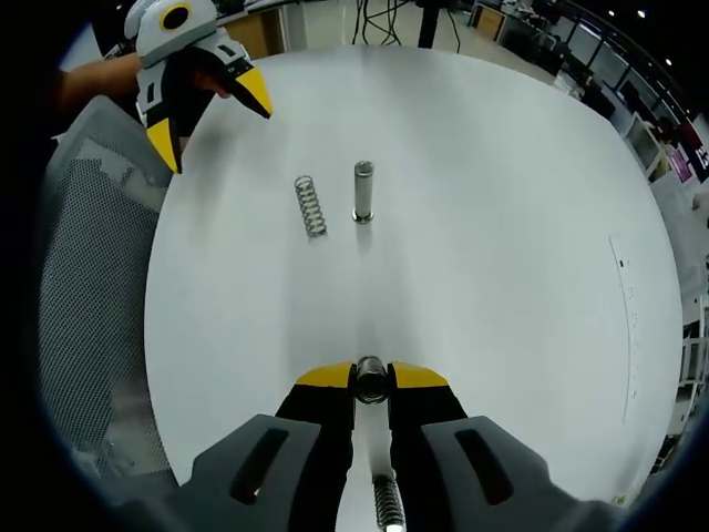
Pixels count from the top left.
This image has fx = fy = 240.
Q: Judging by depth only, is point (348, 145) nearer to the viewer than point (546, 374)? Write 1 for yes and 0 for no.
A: 0
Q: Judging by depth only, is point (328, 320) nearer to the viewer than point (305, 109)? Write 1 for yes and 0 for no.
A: 1
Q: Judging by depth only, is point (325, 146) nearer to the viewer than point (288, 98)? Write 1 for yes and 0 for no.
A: 1
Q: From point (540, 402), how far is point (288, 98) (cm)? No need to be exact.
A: Approximately 43 cm
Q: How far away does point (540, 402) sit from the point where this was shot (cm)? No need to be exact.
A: Approximately 13 cm
